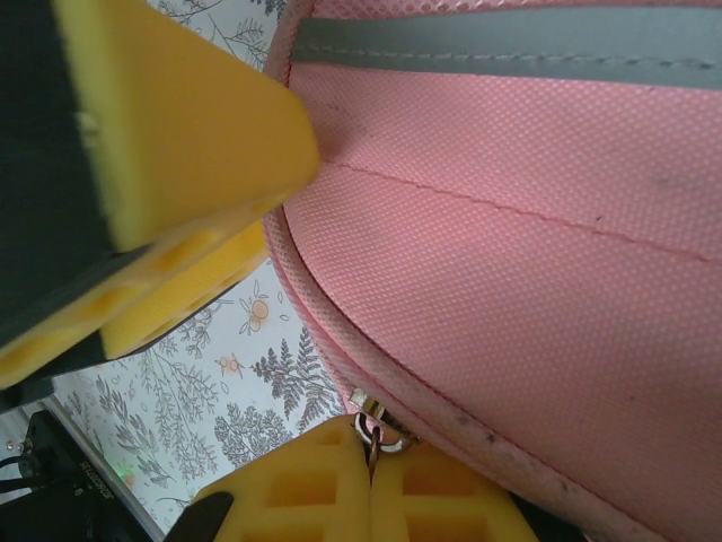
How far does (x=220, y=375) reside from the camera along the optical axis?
288 millimetres

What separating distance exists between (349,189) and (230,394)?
24.4 cm

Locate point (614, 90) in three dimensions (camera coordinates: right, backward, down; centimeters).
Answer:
(3.0, -5.2, -2.1)

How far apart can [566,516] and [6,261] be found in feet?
0.232

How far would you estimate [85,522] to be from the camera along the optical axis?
33.7 centimetres

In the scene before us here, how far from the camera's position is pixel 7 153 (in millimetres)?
44

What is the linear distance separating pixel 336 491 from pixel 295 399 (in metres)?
0.200

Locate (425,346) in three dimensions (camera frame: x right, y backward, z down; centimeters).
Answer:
(0.9, -6.5, 1.1)

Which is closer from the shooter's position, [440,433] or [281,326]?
[440,433]

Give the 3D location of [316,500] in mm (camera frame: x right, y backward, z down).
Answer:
(-7, -67, 35)

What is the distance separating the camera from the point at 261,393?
0.887 ft

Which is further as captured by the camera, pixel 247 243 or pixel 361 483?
pixel 247 243

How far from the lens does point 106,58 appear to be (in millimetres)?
48

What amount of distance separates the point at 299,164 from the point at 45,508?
0.398m

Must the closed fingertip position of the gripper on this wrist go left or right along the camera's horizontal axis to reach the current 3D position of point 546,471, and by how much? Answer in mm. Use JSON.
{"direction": "right", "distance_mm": 23}

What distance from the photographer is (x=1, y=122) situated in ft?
0.146

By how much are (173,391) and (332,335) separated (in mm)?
282

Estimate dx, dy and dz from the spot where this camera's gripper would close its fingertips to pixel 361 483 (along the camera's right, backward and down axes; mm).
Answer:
(-2, 29, -4)

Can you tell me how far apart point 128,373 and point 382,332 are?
1.091 ft

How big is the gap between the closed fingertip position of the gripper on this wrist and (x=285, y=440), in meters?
0.187

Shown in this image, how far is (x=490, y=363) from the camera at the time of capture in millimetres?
60

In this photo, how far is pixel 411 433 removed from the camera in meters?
0.073

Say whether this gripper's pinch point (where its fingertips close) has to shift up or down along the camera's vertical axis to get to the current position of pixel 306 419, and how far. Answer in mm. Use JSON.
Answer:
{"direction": "down", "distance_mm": 50}

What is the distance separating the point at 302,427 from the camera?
25.5 centimetres

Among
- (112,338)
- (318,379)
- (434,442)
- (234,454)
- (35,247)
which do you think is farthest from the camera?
(234,454)

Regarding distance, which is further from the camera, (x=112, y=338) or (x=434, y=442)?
(x=112, y=338)

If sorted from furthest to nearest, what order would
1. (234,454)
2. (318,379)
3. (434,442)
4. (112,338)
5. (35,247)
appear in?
1. (234,454)
2. (318,379)
3. (112,338)
4. (434,442)
5. (35,247)
